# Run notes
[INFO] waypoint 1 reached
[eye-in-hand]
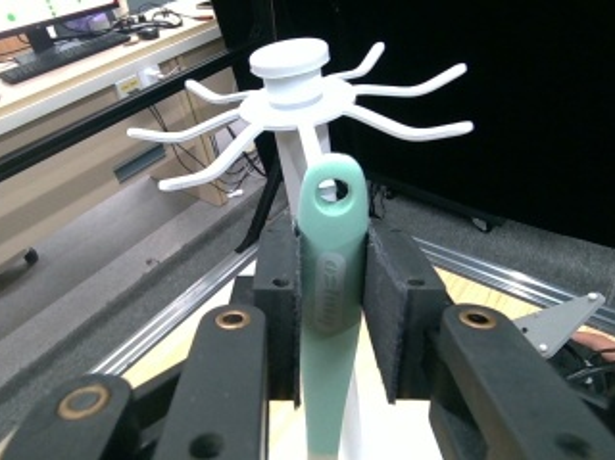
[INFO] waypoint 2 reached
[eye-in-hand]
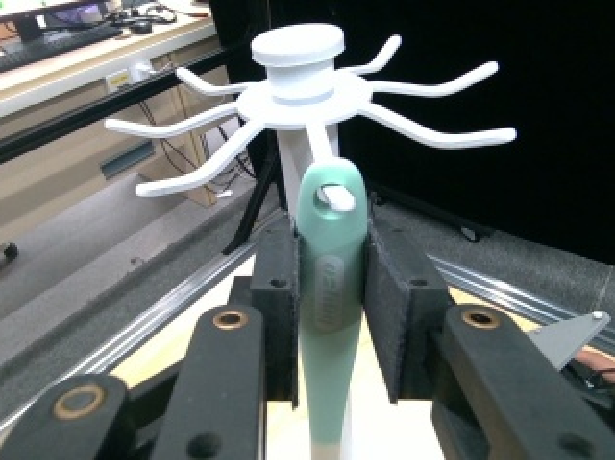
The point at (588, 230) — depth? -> It's roughly 4.1 ft from the lens.
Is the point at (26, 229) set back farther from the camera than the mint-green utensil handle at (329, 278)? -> yes
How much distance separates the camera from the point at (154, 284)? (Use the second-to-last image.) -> 5.0 ft from the camera.
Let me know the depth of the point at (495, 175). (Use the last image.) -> Maybe 4.3 ft.
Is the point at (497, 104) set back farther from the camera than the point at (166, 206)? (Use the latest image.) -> no
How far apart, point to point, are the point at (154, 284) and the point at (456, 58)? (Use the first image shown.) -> They're about 4.1 ft apart.
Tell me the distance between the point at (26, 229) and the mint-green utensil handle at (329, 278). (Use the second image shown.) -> Straight line: 4.8 ft.
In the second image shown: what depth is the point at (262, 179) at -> Depth: 5.0 ft.
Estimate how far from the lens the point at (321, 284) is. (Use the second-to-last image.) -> Somewhere near 0.4 ft.
